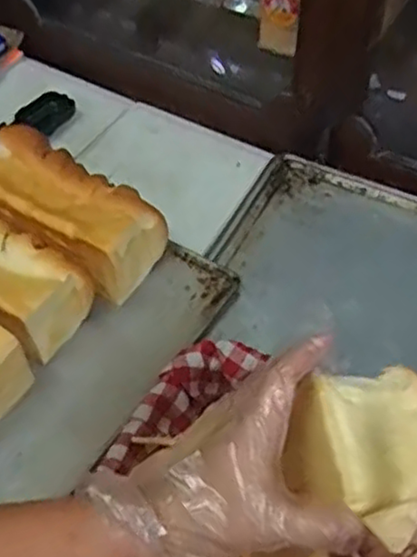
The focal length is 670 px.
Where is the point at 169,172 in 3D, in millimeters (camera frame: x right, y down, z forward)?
(-47, -128, 843)

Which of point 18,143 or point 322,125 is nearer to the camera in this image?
point 18,143

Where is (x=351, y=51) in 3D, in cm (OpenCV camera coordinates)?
(15.9, -25.0, 77.6)

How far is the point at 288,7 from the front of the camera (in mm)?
799

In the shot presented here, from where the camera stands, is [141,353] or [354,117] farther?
[354,117]

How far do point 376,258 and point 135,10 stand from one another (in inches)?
21.37

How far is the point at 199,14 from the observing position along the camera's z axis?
104.9 centimetres

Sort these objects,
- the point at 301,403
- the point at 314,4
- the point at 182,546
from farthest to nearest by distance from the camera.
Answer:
1. the point at 314,4
2. the point at 301,403
3. the point at 182,546

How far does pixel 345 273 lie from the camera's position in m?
0.775

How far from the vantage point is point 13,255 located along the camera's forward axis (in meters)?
0.687

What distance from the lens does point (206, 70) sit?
1053 millimetres

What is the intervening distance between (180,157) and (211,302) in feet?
0.743

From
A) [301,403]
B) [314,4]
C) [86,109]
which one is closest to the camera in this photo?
[301,403]

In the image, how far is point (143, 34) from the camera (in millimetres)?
1053

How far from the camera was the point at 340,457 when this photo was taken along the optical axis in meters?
0.374

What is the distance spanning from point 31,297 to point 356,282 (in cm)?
36.1

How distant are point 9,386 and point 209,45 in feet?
2.284

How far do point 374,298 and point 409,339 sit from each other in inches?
2.50

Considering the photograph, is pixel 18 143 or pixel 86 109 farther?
pixel 86 109

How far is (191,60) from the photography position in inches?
43.89

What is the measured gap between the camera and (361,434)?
388mm

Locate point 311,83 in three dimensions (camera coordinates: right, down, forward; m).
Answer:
(0.120, -0.224, 0.808)

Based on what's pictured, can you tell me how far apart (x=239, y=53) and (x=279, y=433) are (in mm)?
825
